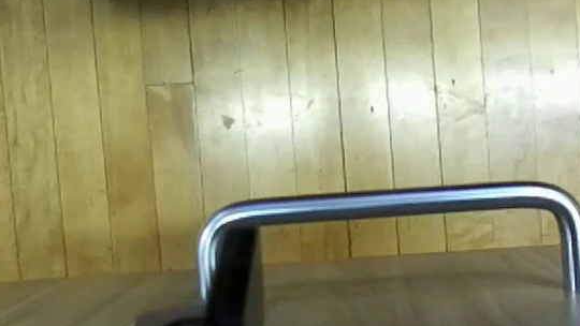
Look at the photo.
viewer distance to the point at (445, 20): 90.1 centimeters
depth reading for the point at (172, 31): 93.3 centimeters
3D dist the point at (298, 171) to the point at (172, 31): 22.0 centimeters
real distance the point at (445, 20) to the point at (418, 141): 14.1 centimeters
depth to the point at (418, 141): 91.1 centimeters
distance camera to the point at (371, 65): 91.3 centimeters
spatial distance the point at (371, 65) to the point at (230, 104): 17.1 centimeters
